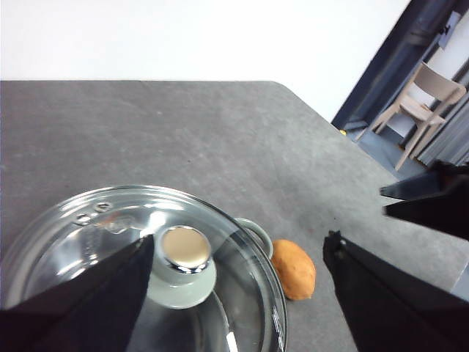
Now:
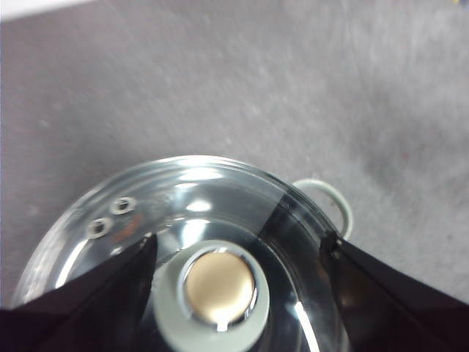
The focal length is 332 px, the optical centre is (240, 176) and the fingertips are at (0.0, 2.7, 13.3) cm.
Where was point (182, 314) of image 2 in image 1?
[160, 262]
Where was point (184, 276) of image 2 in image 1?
[161, 238]
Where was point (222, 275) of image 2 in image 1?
[188, 241]
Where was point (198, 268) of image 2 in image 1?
[171, 235]
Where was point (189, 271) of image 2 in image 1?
[164, 236]
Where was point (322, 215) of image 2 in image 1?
[256, 243]
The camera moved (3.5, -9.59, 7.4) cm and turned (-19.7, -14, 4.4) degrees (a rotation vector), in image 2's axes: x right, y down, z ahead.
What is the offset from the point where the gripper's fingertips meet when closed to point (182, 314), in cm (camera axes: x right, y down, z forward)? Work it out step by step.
Same point in image 1: (160, 262)
Lens distortion: small
Corrected for the turn = (160, 262) rotated by (19.7, 14, -4.4) degrees = (247, 147)
Parallax in y = 147 - 314 = -167 px
Pixels from centre = 147 - 176 = -29 px
Depth = (focal length · move down - pixels from centre · move ahead) / parallax = (332 · (-9.59) - (-29) · 7.4) / (-167) = (-3183.88 - (-214.6)) / (-167) = -2969.28 / (-167) = 17.8 cm
Right of the camera = (x - centre x) · depth / focal length = (182 - 240) · 17.8 / 332 = -3.1 cm
Down from the camera = (y - centre y) · depth / focal length = (314 - 176) · 17.8 / 332 = 7.4 cm
Offset = (right, down, depth) - fingertips = (-3.1, 7.4, 17.8) - (0.0, 2.7, 13.3) = (-3.1, 4.7, 4.5) cm
Between the fingers? no
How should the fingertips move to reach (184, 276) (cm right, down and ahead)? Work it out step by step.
Same point in image 1: (161, 238)
Lens distortion: small
Corrected for the turn = (161, 238) rotated by (19.7, 14, -4.4) degrees = (245, 125)
Parallax in y = 125 - 276 = -151 px
Pixels from centre = 125 - 176 = -51 px
Depth = (focal length · move down - pixels from centre · move ahead) / parallax = (332 · (-9.59) - (-51) · 7.4) / (-151) = (-3183.88 - (-377.4)) / (-151) = -2806.48 / (-151) = 18.6 cm
Right of the camera = (x - centre x) · depth / focal length = (184 - 240) · 18.6 / 332 = -3.1 cm
Down from the camera = (y - centre y) · depth / focal length = (276 - 176) · 18.6 / 332 = 5.6 cm
Offset = (right, down, depth) - fingertips = (-3.1, 5.6, 18.6) - (0.0, 2.7, 13.3) = (-3.1, 2.9, 5.3) cm
Between the fingers? no
